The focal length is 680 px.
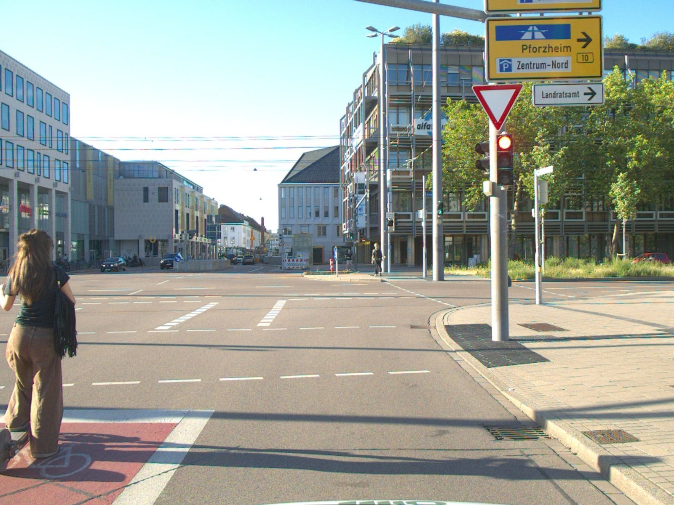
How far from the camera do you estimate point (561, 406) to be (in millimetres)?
6463

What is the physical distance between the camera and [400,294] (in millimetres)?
22086

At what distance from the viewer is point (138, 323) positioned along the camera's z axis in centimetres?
1380

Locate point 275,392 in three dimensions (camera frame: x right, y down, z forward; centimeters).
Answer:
(-67, 146, 747)

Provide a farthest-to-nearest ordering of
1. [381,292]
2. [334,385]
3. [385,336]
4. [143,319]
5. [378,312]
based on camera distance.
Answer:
[381,292]
[378,312]
[143,319]
[385,336]
[334,385]

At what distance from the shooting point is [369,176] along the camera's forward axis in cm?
7450

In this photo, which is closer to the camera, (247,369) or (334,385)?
(334,385)

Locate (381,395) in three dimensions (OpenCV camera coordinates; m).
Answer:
(0.47, 1.44, 7.17)

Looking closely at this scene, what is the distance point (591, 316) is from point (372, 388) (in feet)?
27.8

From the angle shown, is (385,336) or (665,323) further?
(665,323)

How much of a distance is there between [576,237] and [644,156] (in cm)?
1832

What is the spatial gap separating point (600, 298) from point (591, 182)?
41023 mm

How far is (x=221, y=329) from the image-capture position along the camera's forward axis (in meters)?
12.8

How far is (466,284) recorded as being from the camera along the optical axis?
26.5 metres

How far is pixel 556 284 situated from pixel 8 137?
61.3m

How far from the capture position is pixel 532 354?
951 cm

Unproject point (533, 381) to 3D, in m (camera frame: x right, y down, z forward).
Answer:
(2.28, 1.43, 7.82)

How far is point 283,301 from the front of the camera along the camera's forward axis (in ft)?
64.9

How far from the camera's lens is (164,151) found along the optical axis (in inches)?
1437

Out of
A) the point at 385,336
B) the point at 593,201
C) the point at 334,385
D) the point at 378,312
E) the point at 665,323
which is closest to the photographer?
the point at 334,385

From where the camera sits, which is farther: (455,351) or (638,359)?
(455,351)

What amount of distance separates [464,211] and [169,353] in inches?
2303

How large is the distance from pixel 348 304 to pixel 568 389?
11.8 m
